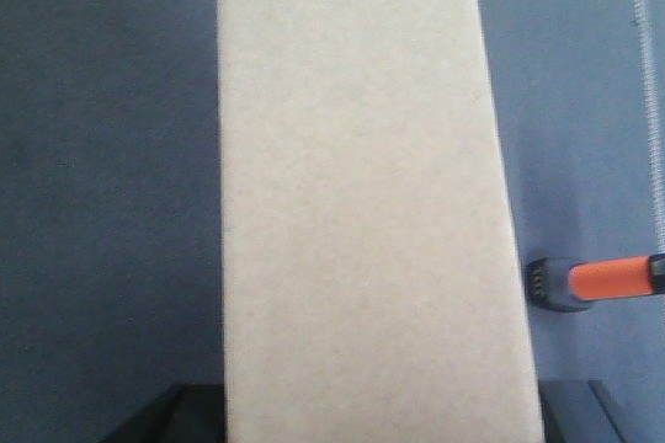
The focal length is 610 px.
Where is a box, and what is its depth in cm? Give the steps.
Pixel: (368, 289)
Endpoints: (225, 282), (519, 269)
Size in the image = sqrt((519 - 225)^2 + (282 - 269)^2) = 294 px
Physical size ≈ 4.3 cm
Distance from the camera = focal length * physical size / size in the image = 610 * 4.3 / 294 = 8.9 cm
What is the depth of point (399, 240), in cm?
8.9
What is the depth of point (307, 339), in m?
0.086
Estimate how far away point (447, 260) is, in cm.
8.8
